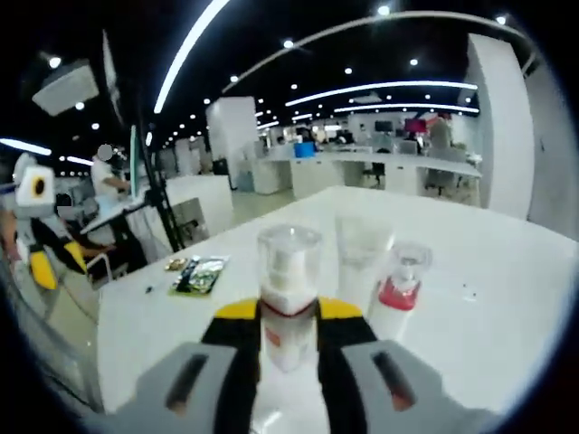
Comparing the spot at column 347, row 174 and the spot at column 253, row 334, the more distant object is the spot at column 347, row 174.
How much farther the spot at column 245, row 97 is than the spot at column 358, row 365 from the camera: 4.16 m.
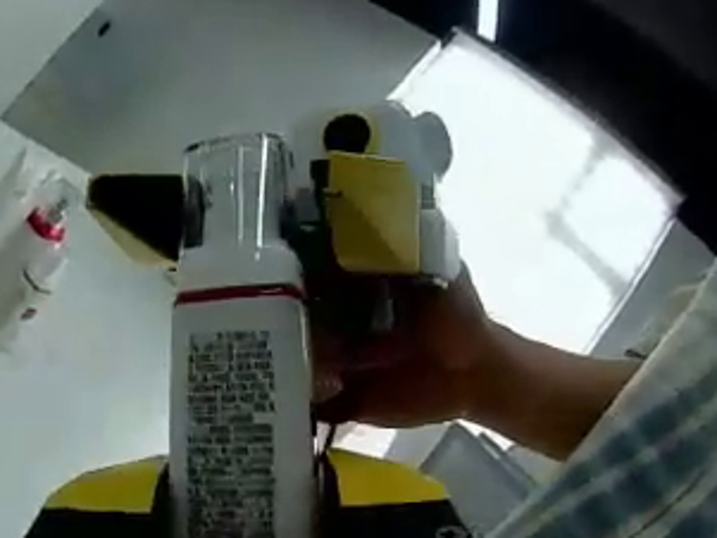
Comparing the spot at column 225, row 10 and the spot at column 53, row 313, the more distant object is the spot at column 225, row 10.
How much farther the spot at column 410, row 79 is than the spot at column 77, row 451 from the camera: 2.41 m.
